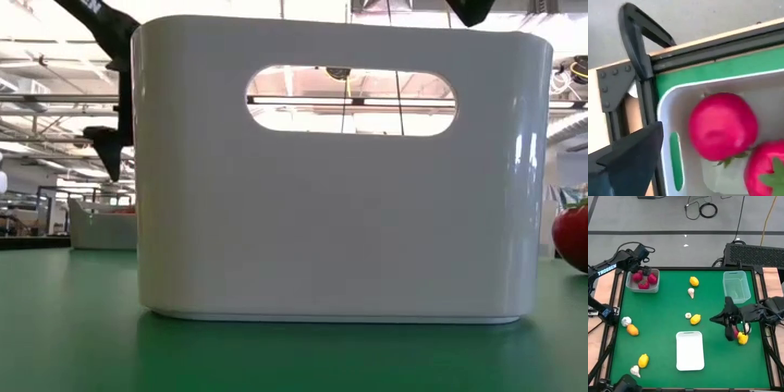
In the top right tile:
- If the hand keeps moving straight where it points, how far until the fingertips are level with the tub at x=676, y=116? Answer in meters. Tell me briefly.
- 0.060 meters more.
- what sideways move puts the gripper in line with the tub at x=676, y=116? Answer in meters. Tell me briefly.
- Probably 0.042 meters left.
